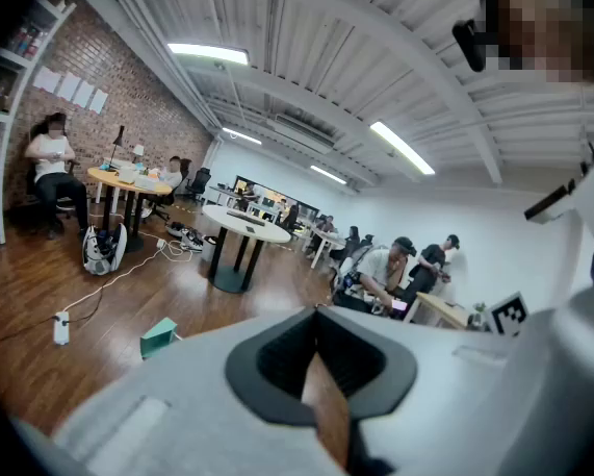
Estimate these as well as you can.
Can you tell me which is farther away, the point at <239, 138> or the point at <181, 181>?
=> point at <239, 138>
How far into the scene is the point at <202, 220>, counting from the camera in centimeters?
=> 345
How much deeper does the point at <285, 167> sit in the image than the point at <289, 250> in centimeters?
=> 102
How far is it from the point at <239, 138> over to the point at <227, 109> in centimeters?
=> 158
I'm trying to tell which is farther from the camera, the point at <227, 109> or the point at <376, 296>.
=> point at <227, 109>
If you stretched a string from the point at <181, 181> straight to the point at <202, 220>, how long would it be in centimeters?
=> 127
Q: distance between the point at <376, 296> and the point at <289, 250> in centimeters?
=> 295
